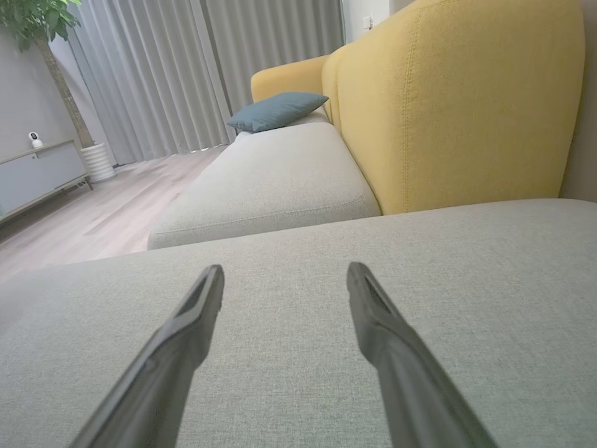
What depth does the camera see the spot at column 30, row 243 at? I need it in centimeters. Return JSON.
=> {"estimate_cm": 186.3}
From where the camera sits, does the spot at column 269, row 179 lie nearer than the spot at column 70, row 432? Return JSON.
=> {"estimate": false}
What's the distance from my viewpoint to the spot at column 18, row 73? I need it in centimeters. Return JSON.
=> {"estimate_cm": 267.6}
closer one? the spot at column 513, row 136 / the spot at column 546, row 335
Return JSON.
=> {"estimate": "spot at column 546, row 335"}
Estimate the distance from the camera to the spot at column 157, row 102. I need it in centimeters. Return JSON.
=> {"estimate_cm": 370.7}
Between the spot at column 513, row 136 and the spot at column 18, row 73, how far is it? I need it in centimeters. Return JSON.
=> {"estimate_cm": 382.8}
